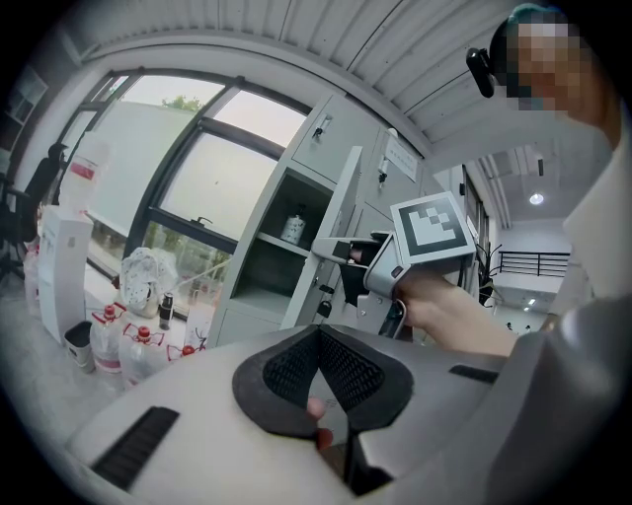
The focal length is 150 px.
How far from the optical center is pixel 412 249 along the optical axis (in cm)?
11.4

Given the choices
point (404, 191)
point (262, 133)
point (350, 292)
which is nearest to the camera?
point (350, 292)

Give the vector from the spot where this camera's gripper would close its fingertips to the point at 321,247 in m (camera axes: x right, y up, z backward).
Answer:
(-0.004, 0.059, -0.093)

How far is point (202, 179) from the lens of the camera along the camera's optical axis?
0.888 m

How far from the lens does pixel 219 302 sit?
0.351m

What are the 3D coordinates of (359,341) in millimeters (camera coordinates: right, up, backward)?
(25, -54, -79)

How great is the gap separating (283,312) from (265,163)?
113.9cm

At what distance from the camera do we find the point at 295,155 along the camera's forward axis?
419mm

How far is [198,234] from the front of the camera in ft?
2.893

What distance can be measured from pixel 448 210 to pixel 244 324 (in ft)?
1.605

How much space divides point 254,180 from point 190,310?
0.988 m

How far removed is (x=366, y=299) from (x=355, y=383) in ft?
0.310

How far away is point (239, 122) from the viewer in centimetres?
97.1

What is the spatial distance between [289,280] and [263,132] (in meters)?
1.270

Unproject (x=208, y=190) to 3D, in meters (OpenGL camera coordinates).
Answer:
(-0.811, 0.449, -0.909)

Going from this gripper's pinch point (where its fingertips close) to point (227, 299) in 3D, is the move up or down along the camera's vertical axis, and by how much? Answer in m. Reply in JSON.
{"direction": "down", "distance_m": 0.078}

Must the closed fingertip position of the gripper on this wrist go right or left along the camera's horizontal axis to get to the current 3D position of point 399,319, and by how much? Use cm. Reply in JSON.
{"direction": "right", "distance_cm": 7.2}

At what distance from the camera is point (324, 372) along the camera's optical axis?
9.4 cm

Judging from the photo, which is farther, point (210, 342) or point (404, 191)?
point (404, 191)

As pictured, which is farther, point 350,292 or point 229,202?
point 229,202

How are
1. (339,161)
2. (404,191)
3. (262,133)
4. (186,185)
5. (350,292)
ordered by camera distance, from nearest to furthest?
(350,292) < (339,161) < (404,191) < (186,185) < (262,133)

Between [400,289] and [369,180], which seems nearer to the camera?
[400,289]

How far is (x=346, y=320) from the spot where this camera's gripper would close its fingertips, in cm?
42.7

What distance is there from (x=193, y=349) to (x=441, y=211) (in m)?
1.158

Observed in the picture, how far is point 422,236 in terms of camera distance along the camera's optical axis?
0.113 metres

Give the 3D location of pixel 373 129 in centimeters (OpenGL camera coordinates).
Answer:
(24.6, 54.8, -53.5)

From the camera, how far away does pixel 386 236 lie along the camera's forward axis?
137 mm
